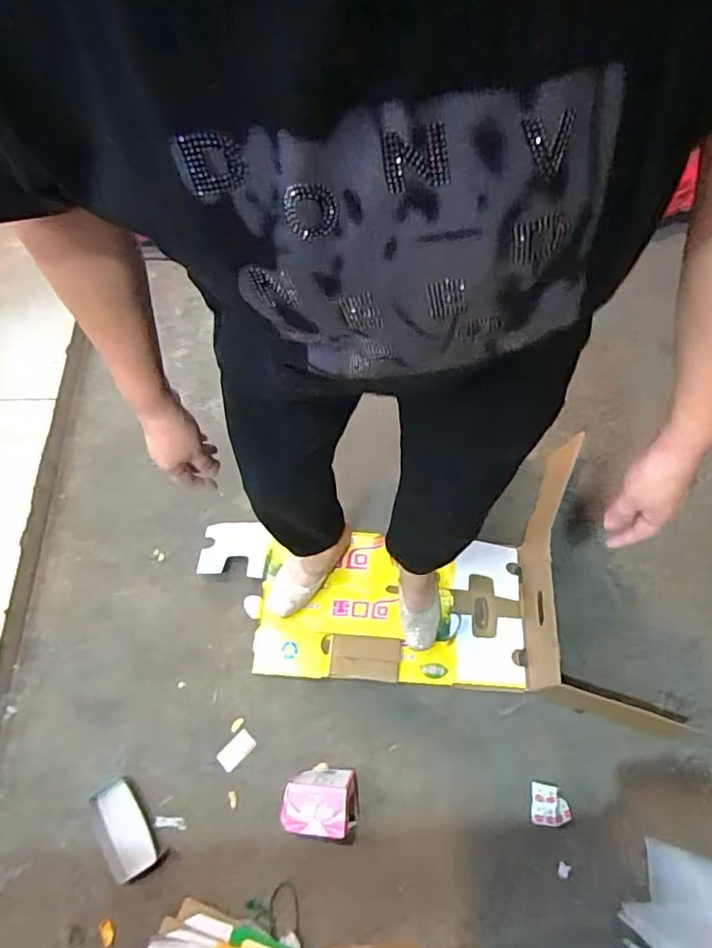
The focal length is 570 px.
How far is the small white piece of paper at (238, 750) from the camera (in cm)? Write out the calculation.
Endpoints: (251, 735), (220, 766)
Physical size ~ 8.8 cm
Size in pixels = sqrt((251 - 220)**2 + (766 - 735)**2) = 44 px
Depth = focal length * physical size / size in pixels = 570 * 8.8 / 44 = 114.0 cm
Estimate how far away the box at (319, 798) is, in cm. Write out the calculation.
Endpoints: (281, 803), (359, 803)
Physical size ~ 14.7 cm
Size in pixels = 359 - 281 = 78 px
Depth = focal length * physical size / size in pixels = 570 * 14.7 / 78 = 107.4 cm
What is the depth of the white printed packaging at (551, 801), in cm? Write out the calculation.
Endpoints: (551, 784), (551, 827)
Physical size ~ 8.6 cm
Size in pixels = 827 - 784 = 43 px
Depth = focal length * physical size / size in pixels = 570 * 8.6 / 43 = 114.0 cm
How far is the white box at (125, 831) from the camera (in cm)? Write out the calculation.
Endpoints: (108, 786), (143, 875)
Physical size ~ 18.1 cm
Size in pixels = sqrt((143 - 108)**2 + (875 - 786)**2) = 96 px
Depth = focal length * physical size / size in pixels = 570 * 18.1 / 96 = 107.5 cm
